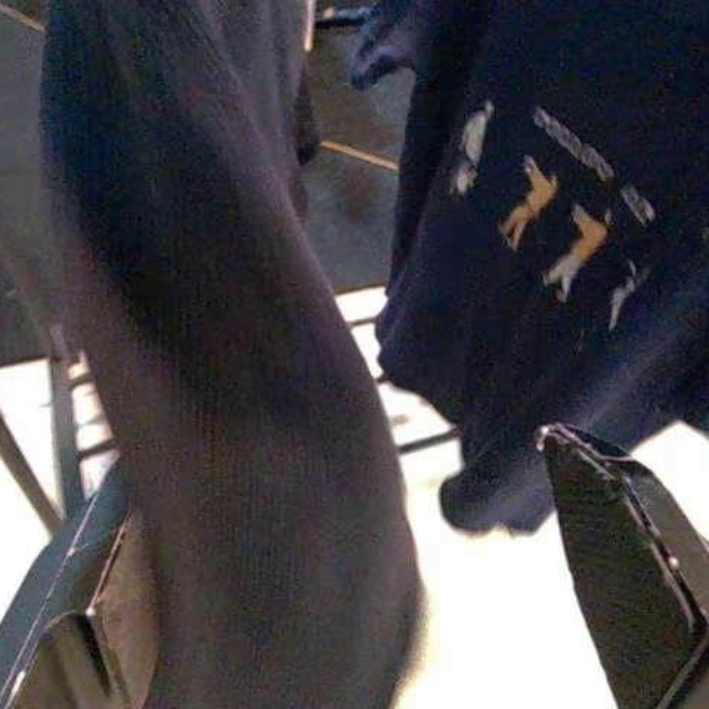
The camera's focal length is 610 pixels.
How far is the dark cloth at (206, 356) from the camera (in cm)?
8.5
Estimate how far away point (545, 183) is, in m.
0.438
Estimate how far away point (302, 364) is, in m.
0.086
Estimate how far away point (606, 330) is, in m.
0.402
